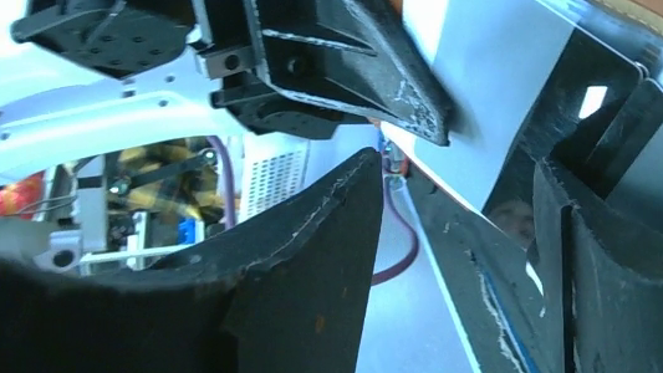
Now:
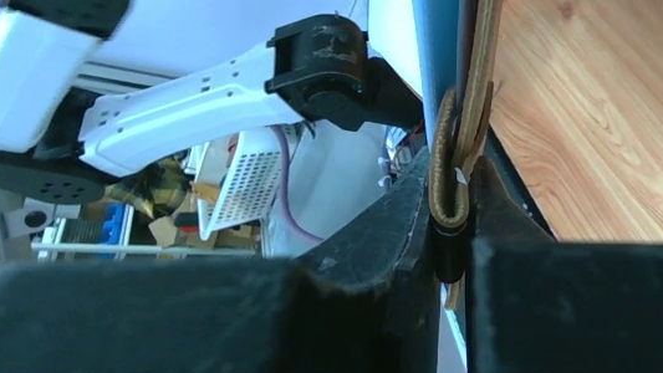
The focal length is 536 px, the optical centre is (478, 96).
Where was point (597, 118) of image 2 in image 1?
hidden
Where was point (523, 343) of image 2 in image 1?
on the gripper
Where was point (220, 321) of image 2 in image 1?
on the gripper
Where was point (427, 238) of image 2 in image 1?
on the gripper
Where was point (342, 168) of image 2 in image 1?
hidden
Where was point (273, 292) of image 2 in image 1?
on the gripper
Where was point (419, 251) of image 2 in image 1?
on the gripper
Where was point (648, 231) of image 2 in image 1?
hidden
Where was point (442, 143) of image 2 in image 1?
moved
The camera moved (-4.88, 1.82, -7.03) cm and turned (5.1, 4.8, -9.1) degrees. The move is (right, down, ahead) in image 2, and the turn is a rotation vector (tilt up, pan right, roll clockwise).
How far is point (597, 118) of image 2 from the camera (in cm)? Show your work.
Same point in image 1: hidden, so can't triangulate
Depth by eye ~ 34.6 cm
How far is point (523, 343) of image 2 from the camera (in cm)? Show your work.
Same point in image 1: it moves with the camera, so can't triangulate
Depth by eye ~ 3.0 cm
